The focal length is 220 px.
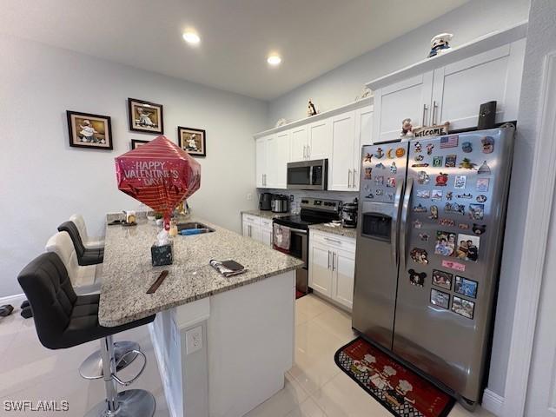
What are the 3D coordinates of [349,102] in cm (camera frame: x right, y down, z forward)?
(92, -136, 286)

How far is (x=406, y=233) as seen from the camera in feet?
5.23

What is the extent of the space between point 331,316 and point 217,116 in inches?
132

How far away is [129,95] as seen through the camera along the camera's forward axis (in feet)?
9.75

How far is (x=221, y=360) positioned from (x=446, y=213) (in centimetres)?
159

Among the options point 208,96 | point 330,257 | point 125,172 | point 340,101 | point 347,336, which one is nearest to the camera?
point 125,172

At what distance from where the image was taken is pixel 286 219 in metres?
3.16

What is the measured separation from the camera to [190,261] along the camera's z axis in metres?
1.43

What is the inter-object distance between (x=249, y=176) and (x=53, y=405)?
3452 mm

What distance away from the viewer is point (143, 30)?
222 cm

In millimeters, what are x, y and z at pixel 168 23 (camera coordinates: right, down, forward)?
(-1034, -1737, 2107)

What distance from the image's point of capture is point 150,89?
10.2 feet

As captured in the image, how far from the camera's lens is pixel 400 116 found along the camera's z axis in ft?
6.12

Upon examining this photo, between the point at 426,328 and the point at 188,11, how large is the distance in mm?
3147

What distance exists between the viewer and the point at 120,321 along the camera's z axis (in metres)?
0.84

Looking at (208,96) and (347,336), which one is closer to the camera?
(347,336)

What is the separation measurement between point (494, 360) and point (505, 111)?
1526 mm

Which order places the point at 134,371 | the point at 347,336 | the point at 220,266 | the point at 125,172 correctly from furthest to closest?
1. the point at 347,336
2. the point at 134,371
3. the point at 220,266
4. the point at 125,172

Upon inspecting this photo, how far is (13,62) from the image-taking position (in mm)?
2379

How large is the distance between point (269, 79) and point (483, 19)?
235cm

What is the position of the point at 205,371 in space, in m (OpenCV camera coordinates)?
(-0.36, 0.82, 1.13)

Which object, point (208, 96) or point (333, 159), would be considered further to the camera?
point (208, 96)

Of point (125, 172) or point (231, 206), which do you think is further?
point (231, 206)
